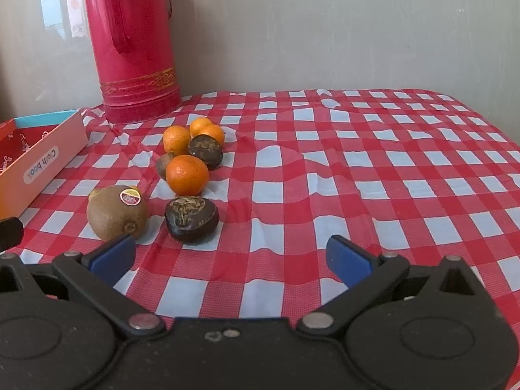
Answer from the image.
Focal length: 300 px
How wide is the dark fruit at (192, 217) where the fingers would close on it?

My estimate is 42 mm.

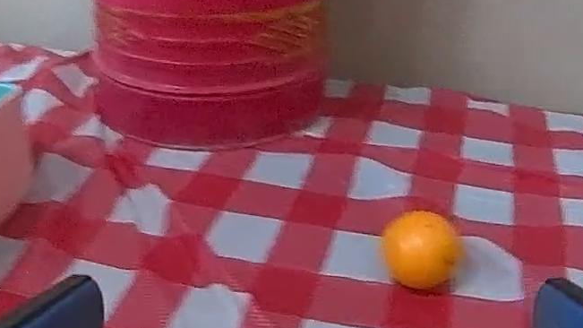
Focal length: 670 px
How wide is the orange at (419, 243) where the fingers would close on it?

My estimate is 30 mm.

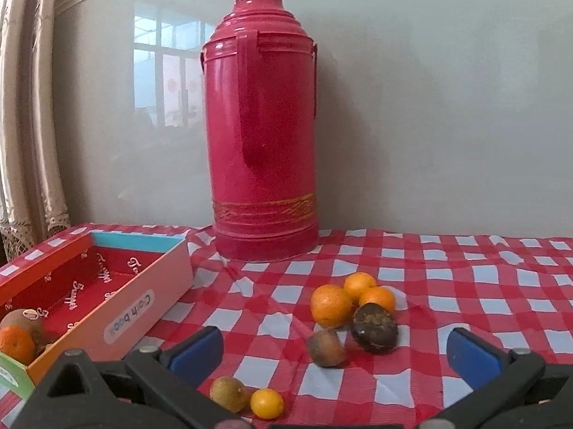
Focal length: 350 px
How wide is the brownish fruit at (325, 349) where the fingers would close on it?

My estimate is 25 mm.

